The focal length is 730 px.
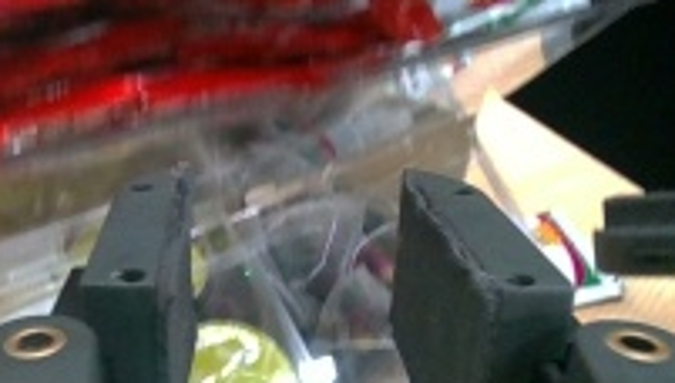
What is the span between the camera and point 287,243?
0.957ft

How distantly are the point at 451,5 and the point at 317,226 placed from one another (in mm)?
104

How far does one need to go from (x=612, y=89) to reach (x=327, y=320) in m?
1.148

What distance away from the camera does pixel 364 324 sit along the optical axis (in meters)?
0.278

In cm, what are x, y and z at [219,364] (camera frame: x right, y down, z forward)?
(-3.6, 5.3, 21.9)

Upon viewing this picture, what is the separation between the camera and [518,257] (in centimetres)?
9.0

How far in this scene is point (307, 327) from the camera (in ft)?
0.880

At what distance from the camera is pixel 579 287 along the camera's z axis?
0.447 metres

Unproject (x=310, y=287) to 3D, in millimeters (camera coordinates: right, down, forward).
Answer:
(-11, 38, 286)

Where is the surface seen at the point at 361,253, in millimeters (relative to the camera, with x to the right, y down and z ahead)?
(9, 27, 310)

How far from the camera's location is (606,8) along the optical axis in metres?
0.249

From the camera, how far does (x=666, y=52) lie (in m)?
1.229

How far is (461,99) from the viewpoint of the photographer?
12.16 inches

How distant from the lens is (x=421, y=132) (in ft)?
1.029
